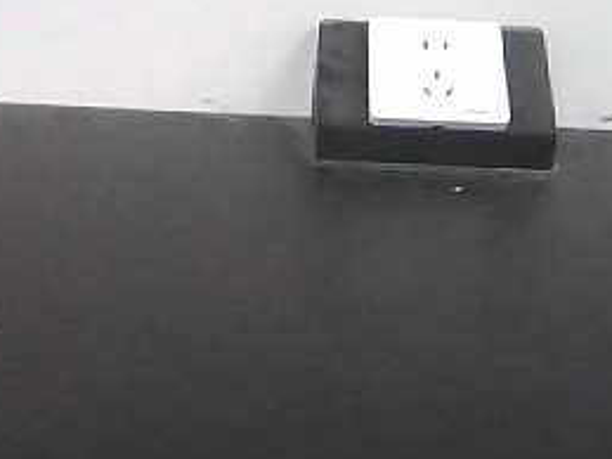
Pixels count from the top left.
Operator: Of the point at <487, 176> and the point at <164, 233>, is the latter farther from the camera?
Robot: No
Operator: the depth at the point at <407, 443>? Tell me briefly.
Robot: 44.6 centimetres, roughly.
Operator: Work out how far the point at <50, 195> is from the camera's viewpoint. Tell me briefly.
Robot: The point at <50, 195> sits about 65.0 centimetres away.
